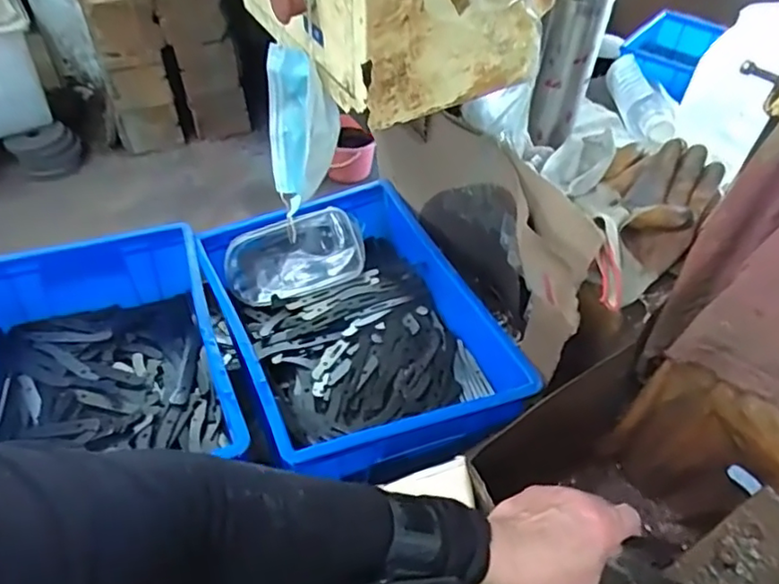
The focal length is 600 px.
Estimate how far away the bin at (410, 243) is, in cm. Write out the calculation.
Edges: (328, 195), (419, 470)
Real size: about 38.0 cm
Size in the image = sqrt((419 - 328)^2 + (470 - 195)^2) = 290 px
Distance from the camera = focal length * real size / size in the image = 600 * 38.0 / 290 = 78.6 cm
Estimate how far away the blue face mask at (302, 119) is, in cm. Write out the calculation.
Edges: (284, 45), (290, 217)
Real size: about 17.7 cm
Size in the image = sqrt((290 - 284)^2 + (217 - 45)^2) = 172 px
Distance from the camera = focal length * real size / size in the image = 600 * 17.7 / 172 = 61.7 cm
